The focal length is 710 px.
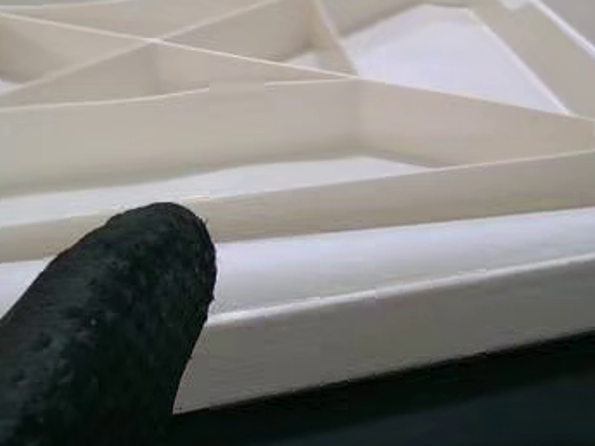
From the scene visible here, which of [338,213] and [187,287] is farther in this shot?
[338,213]

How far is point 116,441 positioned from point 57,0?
34.4cm

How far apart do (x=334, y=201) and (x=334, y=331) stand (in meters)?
0.041

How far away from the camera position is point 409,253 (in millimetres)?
183

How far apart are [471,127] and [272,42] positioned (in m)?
0.123

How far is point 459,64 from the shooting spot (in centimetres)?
35.8

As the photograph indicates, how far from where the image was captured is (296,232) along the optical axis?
206mm

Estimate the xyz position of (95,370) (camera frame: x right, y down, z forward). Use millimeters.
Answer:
(-18, 14, 69)

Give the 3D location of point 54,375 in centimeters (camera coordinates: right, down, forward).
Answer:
(-2.1, 1.3, 6.5)

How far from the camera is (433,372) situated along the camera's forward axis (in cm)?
20.5

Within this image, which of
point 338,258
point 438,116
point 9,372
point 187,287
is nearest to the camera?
point 9,372

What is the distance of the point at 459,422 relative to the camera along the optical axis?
19.7cm

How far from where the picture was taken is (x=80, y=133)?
26.1 cm

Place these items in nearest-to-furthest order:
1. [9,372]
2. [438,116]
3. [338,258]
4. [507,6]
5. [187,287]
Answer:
[9,372]
[187,287]
[338,258]
[438,116]
[507,6]

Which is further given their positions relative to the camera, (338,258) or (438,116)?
(438,116)

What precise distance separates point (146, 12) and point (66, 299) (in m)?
0.301

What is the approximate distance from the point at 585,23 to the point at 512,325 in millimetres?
254

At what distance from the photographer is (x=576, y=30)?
383 millimetres

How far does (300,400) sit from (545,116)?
136 millimetres

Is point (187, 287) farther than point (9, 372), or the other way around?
point (187, 287)

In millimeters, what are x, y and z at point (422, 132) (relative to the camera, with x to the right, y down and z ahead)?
(49, -35, 270)

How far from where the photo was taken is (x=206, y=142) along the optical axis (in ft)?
0.894

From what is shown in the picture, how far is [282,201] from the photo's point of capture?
0.660ft
